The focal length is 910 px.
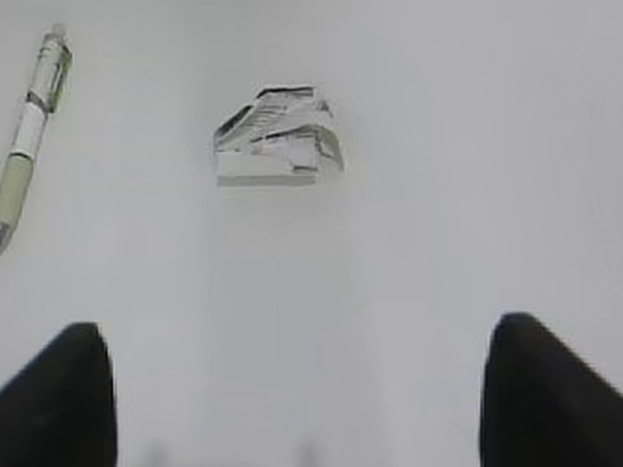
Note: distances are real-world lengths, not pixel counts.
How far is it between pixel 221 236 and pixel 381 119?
0.104 m

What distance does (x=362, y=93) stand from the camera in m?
0.457

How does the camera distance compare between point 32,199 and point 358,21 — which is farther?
point 358,21

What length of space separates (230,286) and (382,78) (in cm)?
14.5

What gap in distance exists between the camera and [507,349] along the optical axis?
0.109 meters

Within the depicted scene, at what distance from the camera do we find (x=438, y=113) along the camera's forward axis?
0.450 m

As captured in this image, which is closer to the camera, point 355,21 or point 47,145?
point 47,145

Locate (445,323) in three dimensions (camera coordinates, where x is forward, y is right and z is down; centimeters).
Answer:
(38.2, 5.6, 3.8)

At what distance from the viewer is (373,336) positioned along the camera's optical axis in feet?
1.238

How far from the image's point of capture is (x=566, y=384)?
0.098 m

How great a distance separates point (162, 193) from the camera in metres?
0.416

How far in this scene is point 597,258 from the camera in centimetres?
40.4

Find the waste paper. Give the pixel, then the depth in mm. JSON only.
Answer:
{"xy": [279, 136], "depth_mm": 432}

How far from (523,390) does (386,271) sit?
0.293 m

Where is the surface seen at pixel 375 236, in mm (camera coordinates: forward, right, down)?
(406, 29, 1)

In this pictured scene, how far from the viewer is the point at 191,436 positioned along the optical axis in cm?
35.1

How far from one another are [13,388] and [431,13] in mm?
429

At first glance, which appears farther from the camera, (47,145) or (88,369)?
(47,145)
